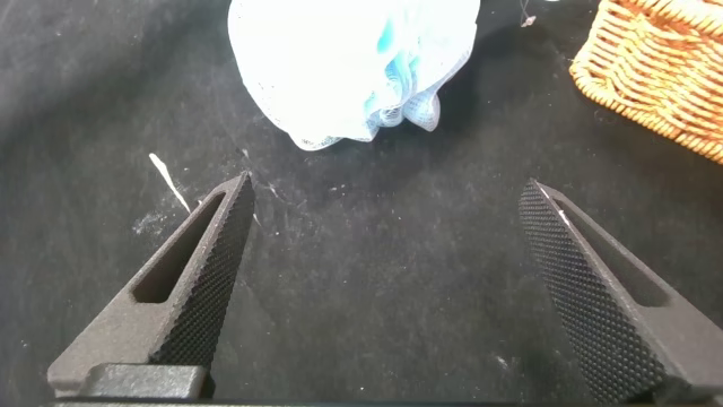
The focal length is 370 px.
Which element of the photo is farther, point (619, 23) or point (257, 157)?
point (257, 157)

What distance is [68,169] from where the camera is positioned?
312mm

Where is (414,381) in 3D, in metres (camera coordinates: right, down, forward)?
(0.026, 0.082, 0.173)

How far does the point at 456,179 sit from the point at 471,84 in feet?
0.220

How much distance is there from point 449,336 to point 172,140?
25.0 cm

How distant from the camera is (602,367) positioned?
0.084 metres

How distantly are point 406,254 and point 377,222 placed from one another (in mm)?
26

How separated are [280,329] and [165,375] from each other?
145 millimetres

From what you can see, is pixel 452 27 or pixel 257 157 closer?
pixel 452 27

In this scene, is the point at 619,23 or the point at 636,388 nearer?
the point at 636,388

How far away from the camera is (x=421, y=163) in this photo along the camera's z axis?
218 millimetres

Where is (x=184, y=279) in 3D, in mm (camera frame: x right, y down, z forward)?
(-40, 17, 84)

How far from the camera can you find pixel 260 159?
0.256 meters

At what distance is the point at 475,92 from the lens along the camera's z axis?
22.7 cm

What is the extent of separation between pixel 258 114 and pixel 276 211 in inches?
3.32

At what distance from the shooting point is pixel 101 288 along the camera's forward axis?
0.830ft

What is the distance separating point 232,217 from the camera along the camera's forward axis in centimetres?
10.7

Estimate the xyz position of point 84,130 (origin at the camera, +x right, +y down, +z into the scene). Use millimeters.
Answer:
(-248, -69, 327)

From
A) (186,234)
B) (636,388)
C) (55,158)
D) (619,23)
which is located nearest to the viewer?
(636,388)

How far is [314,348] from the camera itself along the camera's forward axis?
19.3 cm

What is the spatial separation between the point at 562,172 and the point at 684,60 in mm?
66

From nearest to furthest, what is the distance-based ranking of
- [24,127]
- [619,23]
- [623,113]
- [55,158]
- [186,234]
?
[186,234] < [619,23] < [623,113] < [55,158] < [24,127]

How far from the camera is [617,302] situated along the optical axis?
0.257 ft
